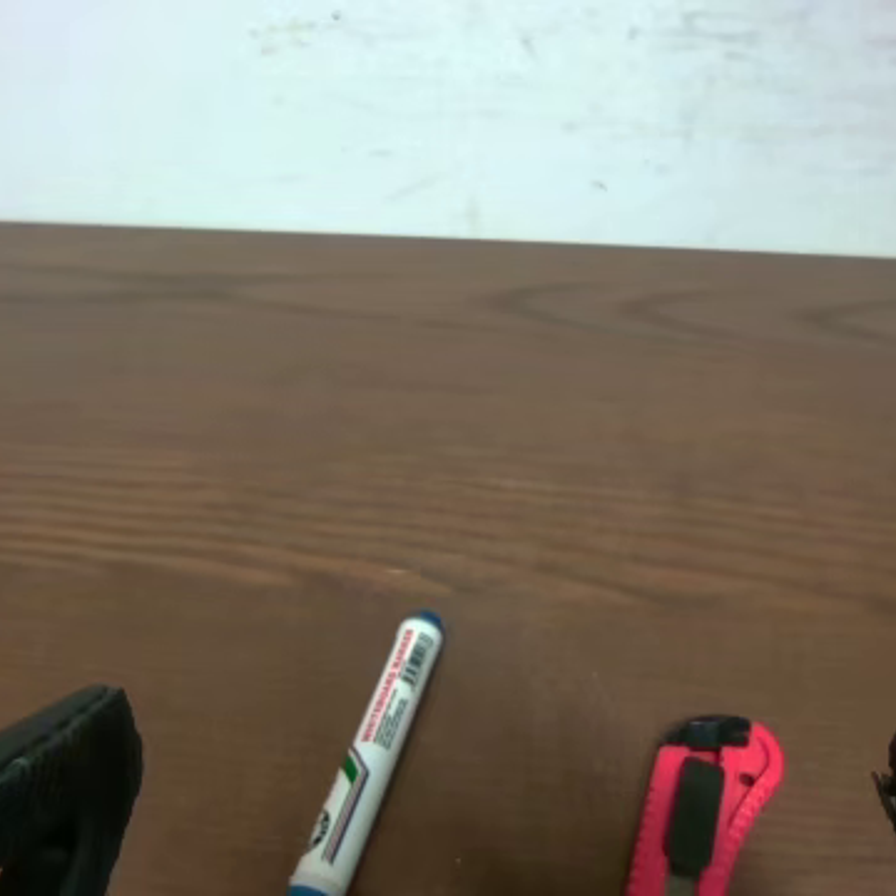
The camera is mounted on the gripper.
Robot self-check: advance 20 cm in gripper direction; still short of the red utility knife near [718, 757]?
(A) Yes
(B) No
B
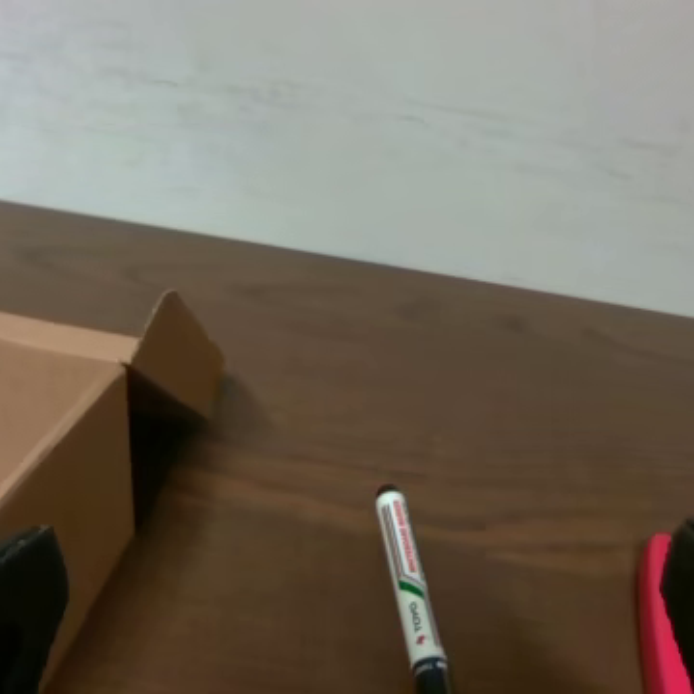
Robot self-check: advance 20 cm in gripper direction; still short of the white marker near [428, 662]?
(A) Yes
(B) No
B
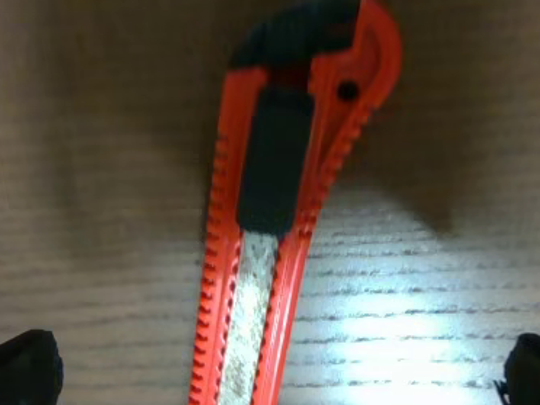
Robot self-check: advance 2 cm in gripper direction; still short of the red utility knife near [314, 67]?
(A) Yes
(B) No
A
